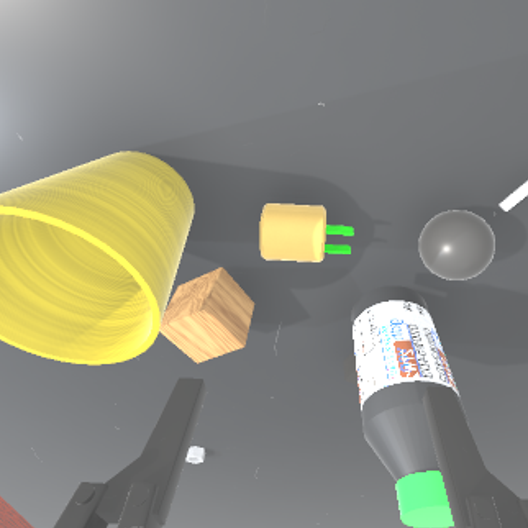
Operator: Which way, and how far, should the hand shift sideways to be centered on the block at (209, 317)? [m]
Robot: 0.065 m left.
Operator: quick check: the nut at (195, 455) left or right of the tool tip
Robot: Left.
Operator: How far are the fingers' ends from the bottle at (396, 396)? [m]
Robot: About 0.067 m.
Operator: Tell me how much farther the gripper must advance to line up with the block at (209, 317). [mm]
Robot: About 66 mm.
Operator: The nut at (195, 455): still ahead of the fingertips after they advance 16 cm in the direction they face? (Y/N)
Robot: N.
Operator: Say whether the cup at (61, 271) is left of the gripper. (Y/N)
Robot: Y.
